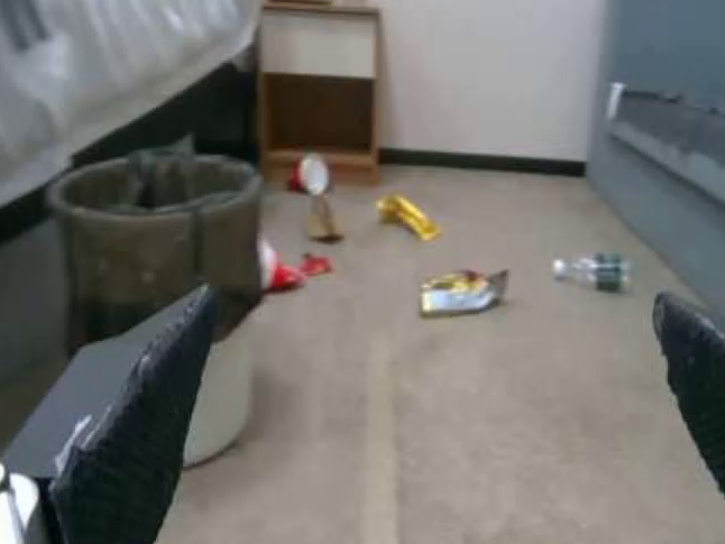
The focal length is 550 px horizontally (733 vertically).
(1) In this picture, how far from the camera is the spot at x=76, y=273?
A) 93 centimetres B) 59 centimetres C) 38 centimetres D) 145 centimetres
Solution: B
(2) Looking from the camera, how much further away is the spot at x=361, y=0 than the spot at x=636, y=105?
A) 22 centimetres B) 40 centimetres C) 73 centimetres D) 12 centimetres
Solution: B
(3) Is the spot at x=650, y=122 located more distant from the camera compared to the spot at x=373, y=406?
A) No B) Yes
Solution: B
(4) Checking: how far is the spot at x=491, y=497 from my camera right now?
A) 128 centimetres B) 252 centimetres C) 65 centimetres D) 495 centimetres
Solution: C
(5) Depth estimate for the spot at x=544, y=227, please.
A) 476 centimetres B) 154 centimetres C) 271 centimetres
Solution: B
